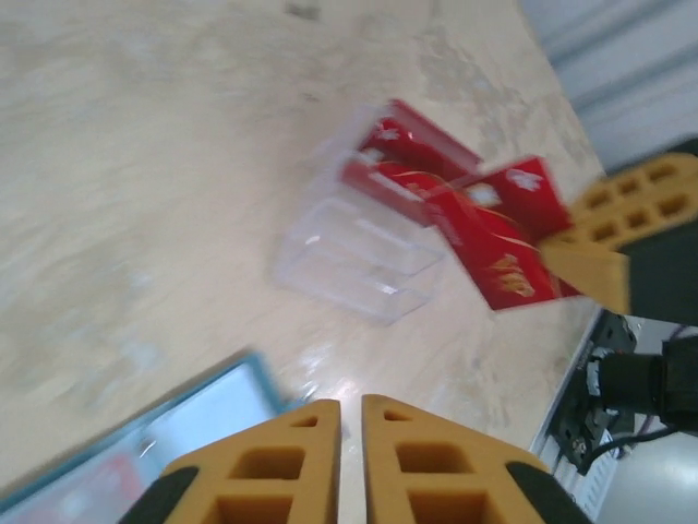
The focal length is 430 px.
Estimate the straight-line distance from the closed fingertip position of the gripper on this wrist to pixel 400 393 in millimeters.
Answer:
251

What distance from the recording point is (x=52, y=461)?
20.8 centimetres

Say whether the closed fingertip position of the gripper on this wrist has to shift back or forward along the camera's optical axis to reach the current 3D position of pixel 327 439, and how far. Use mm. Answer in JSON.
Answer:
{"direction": "back", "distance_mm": 22}

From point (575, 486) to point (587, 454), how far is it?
3.4cm

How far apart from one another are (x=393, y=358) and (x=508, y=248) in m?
0.166

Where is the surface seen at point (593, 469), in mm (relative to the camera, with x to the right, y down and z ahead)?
(269, 227, 454)

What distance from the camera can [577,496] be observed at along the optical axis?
16.98 inches

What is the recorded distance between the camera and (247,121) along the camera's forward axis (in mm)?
294

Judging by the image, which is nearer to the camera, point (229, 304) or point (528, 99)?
point (229, 304)

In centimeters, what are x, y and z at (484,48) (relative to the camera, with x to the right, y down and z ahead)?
(15.4, -23.2, 46.5)

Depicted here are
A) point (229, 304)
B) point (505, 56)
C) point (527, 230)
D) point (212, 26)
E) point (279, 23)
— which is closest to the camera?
point (527, 230)

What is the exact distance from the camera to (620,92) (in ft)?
1.833

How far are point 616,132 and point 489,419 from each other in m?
0.457

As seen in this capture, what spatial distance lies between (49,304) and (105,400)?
5.8cm

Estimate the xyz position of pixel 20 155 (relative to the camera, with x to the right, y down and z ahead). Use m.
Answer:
(-0.170, -0.054, 0.220)

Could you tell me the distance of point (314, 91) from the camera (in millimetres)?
330

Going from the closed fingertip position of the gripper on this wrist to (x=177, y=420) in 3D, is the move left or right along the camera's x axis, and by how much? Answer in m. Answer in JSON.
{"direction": "left", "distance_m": 0.094}

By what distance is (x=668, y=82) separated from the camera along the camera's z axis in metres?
0.524

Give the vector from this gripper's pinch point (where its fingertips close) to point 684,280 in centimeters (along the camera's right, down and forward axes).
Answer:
(12.3, -2.7, 6.0)

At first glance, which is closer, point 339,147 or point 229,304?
point 229,304

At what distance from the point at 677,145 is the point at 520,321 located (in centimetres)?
28.4

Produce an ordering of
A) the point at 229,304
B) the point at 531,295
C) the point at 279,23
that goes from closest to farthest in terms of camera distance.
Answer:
the point at 531,295 < the point at 229,304 < the point at 279,23

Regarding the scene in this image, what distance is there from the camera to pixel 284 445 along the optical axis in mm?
72

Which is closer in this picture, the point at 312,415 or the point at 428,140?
the point at 312,415

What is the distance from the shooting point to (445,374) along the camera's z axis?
359 millimetres

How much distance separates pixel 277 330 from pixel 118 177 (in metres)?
0.134

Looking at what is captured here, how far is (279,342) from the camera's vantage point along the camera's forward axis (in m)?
0.283
